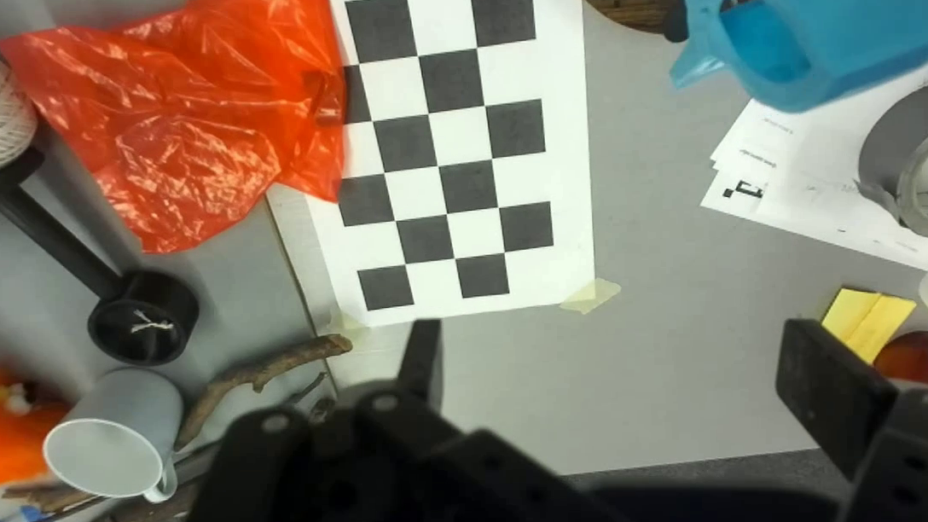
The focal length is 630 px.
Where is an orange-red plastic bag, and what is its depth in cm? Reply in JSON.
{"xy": [191, 97], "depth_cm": 40.6}
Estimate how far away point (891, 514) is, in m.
0.080
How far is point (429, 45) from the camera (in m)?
0.416
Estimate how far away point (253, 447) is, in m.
0.102
